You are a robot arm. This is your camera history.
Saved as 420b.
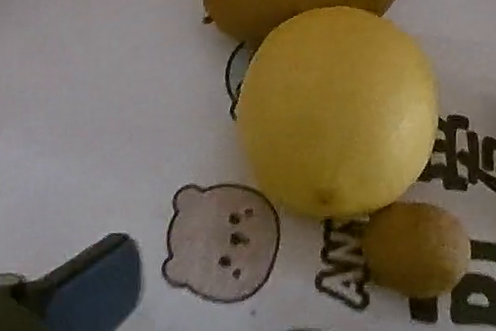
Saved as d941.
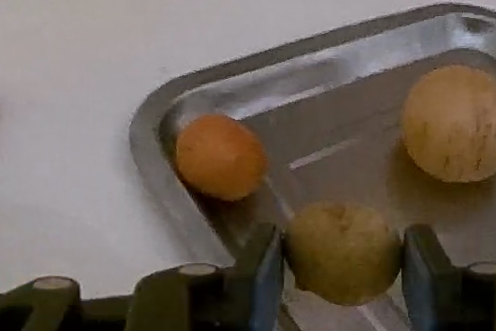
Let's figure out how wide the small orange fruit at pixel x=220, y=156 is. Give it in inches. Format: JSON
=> {"estimate_in": 1.3}
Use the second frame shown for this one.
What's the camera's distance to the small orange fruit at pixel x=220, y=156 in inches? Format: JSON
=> {"estimate_in": 8.7}
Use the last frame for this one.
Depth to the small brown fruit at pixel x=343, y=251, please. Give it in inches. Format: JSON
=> {"estimate_in": 5.1}
